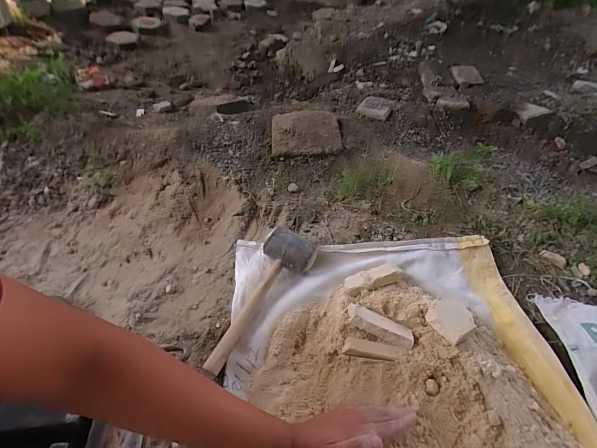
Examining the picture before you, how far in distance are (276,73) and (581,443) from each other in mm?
2115

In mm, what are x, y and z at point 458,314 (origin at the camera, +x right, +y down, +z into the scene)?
(262, 149, 511)

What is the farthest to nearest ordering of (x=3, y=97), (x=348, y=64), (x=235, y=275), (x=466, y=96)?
(x=348, y=64) → (x=466, y=96) → (x=3, y=97) → (x=235, y=275)

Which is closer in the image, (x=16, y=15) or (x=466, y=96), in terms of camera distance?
(x=466, y=96)

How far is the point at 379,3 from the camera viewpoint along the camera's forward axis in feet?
6.723

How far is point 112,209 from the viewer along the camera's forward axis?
30.72 inches

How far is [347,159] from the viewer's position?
871 mm

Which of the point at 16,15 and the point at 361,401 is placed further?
the point at 16,15

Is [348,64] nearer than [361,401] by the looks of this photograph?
No

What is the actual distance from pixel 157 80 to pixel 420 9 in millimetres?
1579

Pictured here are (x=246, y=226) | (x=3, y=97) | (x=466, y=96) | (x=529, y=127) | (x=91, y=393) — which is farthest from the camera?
(x=466, y=96)

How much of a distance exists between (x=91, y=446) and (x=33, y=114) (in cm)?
105.3

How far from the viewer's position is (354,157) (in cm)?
87.6

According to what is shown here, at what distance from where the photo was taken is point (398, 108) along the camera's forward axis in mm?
1073

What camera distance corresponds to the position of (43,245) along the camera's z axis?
703 mm

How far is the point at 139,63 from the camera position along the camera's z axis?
74.73 inches

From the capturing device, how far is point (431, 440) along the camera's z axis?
42.1cm

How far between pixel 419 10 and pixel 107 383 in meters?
2.260

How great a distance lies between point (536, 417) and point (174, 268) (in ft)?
2.154

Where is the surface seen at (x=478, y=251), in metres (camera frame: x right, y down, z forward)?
(0.387, 0.059, 0.672)

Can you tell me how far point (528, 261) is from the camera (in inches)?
26.98

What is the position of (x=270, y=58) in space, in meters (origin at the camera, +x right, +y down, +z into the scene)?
(-0.198, -1.151, 2.165)

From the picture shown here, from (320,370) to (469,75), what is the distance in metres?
1.323
